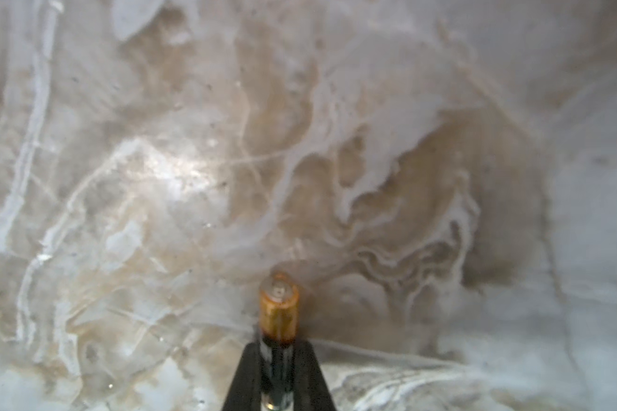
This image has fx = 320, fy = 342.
Q: Robot, is the battery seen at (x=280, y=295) under 0.011 metres from your finger tips? Write 1 for yes and 0 for no.
A: 0
